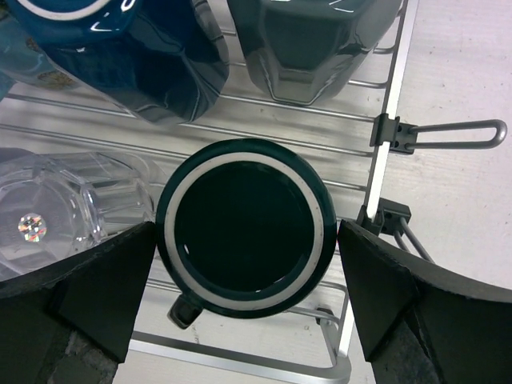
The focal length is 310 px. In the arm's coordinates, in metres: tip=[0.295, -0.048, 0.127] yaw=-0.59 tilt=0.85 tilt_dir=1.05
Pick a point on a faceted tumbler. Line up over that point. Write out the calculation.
Faceted tumbler: at (48, 217)
Where the gripper would land: (243, 246)
Error right in the image ≈ -0.086 m
Error up in the image ≈ 0.013 m
Image right, in the arm's axes = (cos(yaw), sin(yaw)) = (cos(-0.59), sin(-0.59)) = (0.831, -0.556)
Image up, in the arm's axes = (-sin(yaw), cos(yaw)) = (0.556, 0.831)
Move = error right · image right + error up · image up = -0.086 · (0.831, -0.556) + 0.013 · (0.556, 0.831) = (-0.064, 0.059) m
New position = tip + move = (0.295, -0.048) + (-0.064, 0.059) = (0.231, 0.011) m
Distance to move = √((-0.064)² + 0.059²) = 0.087 m
Lined up before the move (within 0.02 m)? 0.087 ≥ 0.02, so no
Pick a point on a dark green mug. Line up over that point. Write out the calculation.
Dark green mug: at (244, 228)
Where the gripper would land: (243, 246)
Error right in the image ≈ 0.002 m
Error up in the image ≈ 0.010 m
Image right, in the arm's axes = (cos(yaw), sin(yaw)) = (cos(-0.59), sin(-0.59)) = (0.831, -0.556)
Image up, in the arm's axes = (-sin(yaw), cos(yaw)) = (0.556, 0.831)
Move = error right · image right + error up · image up = 0.002 · (0.831, -0.556) + 0.010 · (0.556, 0.831) = (0.007, 0.007) m
New position = tip + move = (0.295, -0.048) + (0.007, 0.007) = (0.302, -0.041) m
Distance to move = √(0.007² + 0.007²) = 0.010 m
Lined up before the move (within 0.02 m)? 0.010 < 0.02, so yes
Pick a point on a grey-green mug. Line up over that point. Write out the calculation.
Grey-green mug: at (312, 41)
Where the gripper would land: (243, 246)
Error right in the image ≈ 0.030 m
Error up in the image ≈ 0.084 m
Image right, in the arm's axes = (cos(yaw), sin(yaw)) = (cos(-0.59), sin(-0.59)) = (0.831, -0.556)
Image up, in the arm's axes = (-sin(yaw), cos(yaw)) = (0.556, 0.831)
Move = error right · image right + error up · image up = 0.030 · (0.831, -0.556) + 0.084 · (0.556, 0.831) = (0.072, 0.053) m
New position = tip + move = (0.295, -0.048) + (0.072, 0.053) = (0.367, 0.005) m
Distance to move = √(0.072² + 0.053²) = 0.089 m
Lined up before the move (within 0.02 m)? 0.089 ≥ 0.02, so no
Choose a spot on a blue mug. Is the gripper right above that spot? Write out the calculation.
Blue mug: at (121, 48)
Where the gripper would land: (243, 246)
Error right in the image ≈ -0.044 m
Error up in the image ≈ 0.080 m
Image right, in the arm's axes = (cos(yaw), sin(yaw)) = (cos(-0.59), sin(-0.59)) = (0.831, -0.556)
Image up, in the arm's axes = (-sin(yaw), cos(yaw)) = (0.556, 0.831)
Move = error right · image right + error up · image up = -0.044 · (0.831, -0.556) + 0.080 · (0.556, 0.831) = (0.008, 0.091) m
New position = tip + move = (0.295, -0.048) + (0.008, 0.091) = (0.303, 0.043) m
Distance to move = √(0.008² + 0.091²) = 0.091 m
Lined up (within 0.02 m)? 0.091 ≥ 0.02, so no
